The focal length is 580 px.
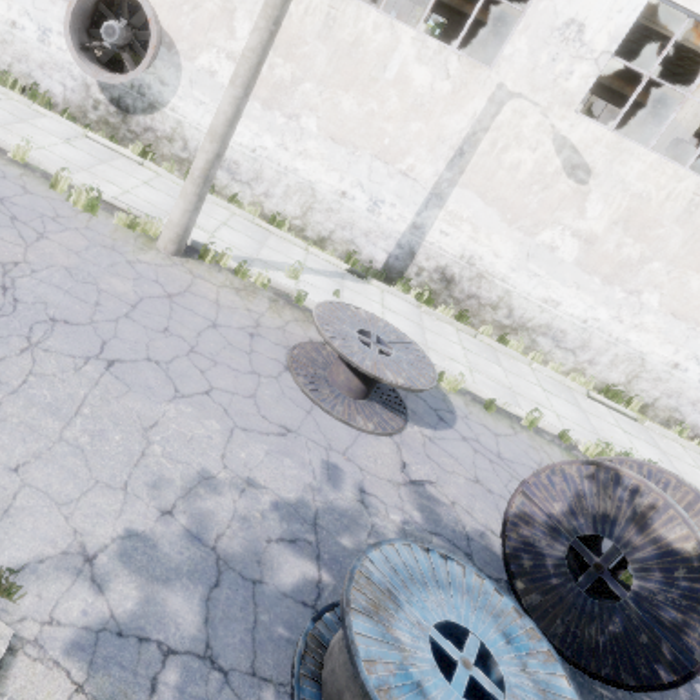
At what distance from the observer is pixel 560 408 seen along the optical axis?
13554mm

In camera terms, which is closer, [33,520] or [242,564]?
[33,520]

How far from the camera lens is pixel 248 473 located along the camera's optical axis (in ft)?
21.5

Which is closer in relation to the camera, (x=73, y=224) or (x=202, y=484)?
(x=202, y=484)

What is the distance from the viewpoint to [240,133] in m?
13.2

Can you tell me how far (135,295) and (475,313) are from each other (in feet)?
30.4

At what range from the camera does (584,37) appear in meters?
12.2

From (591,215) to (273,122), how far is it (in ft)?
25.0

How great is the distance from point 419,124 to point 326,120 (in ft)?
6.94

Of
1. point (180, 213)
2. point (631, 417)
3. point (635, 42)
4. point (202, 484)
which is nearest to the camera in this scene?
point (202, 484)

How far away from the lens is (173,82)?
12.6 metres

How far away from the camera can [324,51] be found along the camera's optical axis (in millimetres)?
12339

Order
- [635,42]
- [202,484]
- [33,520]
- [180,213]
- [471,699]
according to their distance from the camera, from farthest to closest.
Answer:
[635,42], [180,213], [202,484], [471,699], [33,520]

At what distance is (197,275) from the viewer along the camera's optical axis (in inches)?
384

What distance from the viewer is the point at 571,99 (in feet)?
42.0

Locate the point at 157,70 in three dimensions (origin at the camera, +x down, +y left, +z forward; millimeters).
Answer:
(-6644, 4571, 12515)

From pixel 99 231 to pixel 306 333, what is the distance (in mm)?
3953

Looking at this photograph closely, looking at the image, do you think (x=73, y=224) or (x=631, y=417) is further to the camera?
(x=631, y=417)

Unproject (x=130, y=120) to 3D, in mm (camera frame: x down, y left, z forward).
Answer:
(-5632, 5420, 13056)

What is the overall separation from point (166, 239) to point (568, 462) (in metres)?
6.90

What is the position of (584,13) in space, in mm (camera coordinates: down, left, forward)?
(-7015, -4800, 12021)

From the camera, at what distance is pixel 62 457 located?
5324mm

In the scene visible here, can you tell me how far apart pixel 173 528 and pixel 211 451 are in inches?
46.7
